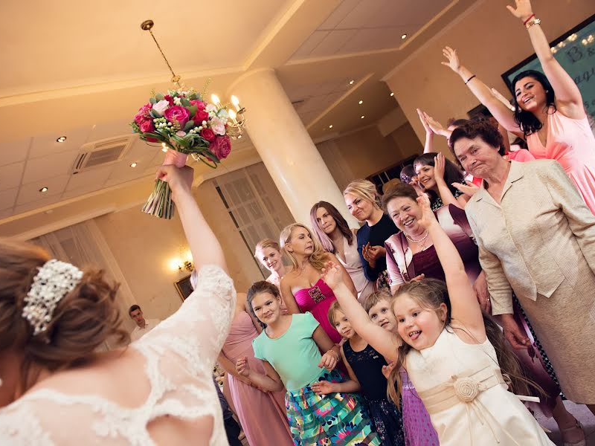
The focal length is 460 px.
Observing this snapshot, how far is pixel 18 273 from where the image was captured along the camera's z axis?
0.83 metres

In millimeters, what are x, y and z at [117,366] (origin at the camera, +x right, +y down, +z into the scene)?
(-356, 285, 910)

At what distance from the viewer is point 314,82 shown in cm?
685

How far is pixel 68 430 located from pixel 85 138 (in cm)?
481

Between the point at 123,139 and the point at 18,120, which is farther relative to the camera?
the point at 123,139

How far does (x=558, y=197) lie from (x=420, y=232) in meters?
0.88

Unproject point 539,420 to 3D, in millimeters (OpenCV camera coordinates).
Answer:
(1458, 1190, 2824)

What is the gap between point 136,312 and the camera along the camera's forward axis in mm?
7037

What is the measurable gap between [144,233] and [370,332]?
7230mm

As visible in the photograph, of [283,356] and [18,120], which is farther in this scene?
[18,120]

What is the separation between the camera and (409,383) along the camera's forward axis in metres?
2.15

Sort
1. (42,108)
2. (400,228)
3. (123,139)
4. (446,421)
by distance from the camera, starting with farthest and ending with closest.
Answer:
(123,139) > (42,108) > (400,228) > (446,421)

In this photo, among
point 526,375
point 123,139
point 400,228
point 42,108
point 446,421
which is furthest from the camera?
point 123,139

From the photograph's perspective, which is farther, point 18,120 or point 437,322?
point 18,120

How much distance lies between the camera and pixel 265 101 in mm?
5392

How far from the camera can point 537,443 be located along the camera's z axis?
1.66m

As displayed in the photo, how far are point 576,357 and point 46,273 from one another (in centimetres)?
220

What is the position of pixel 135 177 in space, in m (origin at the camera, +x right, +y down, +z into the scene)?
(-2.50, -0.71, 7.11)

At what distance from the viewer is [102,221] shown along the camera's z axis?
26.8ft

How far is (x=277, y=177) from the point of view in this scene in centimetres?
555

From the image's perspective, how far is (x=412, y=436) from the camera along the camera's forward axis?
7.10ft

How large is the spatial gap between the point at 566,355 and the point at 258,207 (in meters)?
7.98

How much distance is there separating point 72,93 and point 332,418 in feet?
11.1
